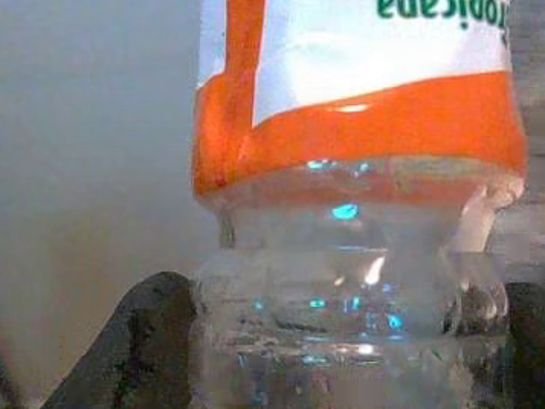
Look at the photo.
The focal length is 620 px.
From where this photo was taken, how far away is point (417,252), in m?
Roughly 0.077 meters from the viewpoint.
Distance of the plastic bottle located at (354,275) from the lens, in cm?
It's roughly 7.6 centimeters from the lens.
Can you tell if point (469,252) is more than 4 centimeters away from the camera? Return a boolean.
true
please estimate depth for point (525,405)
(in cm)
Maybe 7.6 centimeters.
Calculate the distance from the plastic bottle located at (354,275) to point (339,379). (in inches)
approx 0.5 inches
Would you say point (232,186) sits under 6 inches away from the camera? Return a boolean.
true
